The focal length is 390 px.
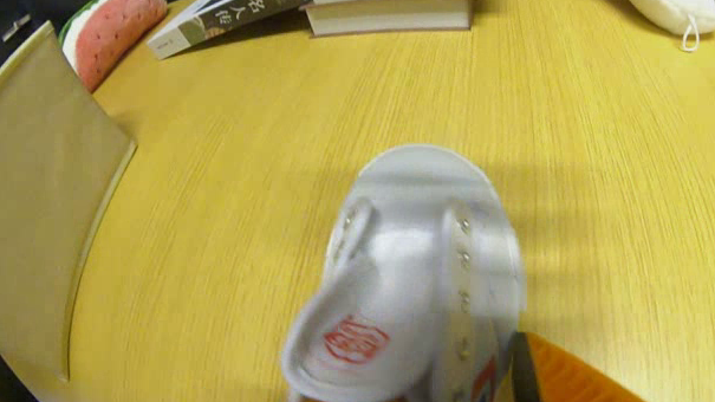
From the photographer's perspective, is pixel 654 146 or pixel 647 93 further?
pixel 647 93

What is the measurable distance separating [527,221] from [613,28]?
0.883 feet

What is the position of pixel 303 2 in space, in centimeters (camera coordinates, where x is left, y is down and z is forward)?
(7.0, -22.2, 34.4)

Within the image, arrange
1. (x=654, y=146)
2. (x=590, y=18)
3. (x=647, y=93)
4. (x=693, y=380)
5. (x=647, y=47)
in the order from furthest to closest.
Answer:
(x=590, y=18) > (x=647, y=47) > (x=647, y=93) > (x=654, y=146) > (x=693, y=380)

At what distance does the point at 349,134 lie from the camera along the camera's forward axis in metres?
0.28

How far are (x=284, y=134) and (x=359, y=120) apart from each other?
0.06 m

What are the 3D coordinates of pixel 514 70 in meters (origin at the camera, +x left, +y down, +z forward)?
(-0.121, -0.122, 0.277)

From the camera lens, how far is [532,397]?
9.2cm

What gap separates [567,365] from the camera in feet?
0.35

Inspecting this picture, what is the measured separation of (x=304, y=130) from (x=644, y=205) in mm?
247

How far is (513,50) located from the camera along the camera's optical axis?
0.29m

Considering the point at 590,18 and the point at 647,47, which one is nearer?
the point at 647,47

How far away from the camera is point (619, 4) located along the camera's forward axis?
30.9cm

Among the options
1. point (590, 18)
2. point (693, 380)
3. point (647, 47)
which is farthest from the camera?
point (590, 18)

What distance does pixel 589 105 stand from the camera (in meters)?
0.24

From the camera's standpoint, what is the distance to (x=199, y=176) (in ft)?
0.99

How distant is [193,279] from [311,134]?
0.487 ft

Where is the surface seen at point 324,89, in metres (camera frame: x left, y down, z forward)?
(0.032, -0.107, 0.320)

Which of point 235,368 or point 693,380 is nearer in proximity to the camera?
point 693,380

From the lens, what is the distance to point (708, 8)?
0.20 metres

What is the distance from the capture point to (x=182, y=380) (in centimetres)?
20.8

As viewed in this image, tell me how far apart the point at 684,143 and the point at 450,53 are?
0.693 ft

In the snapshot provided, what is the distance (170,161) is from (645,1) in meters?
0.47
